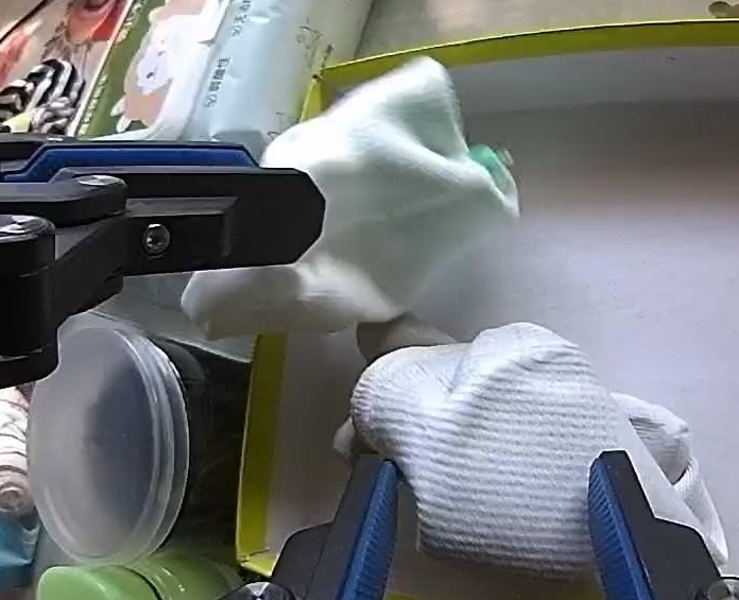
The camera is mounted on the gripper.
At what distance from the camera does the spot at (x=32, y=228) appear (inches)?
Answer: 2.8
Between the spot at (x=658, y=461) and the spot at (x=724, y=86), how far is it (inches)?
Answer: 4.2
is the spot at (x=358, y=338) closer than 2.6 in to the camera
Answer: no
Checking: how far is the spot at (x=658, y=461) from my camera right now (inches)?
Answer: 5.1
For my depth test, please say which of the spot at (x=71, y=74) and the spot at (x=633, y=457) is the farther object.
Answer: spot at (x=71, y=74)
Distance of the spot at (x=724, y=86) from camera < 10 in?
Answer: yes
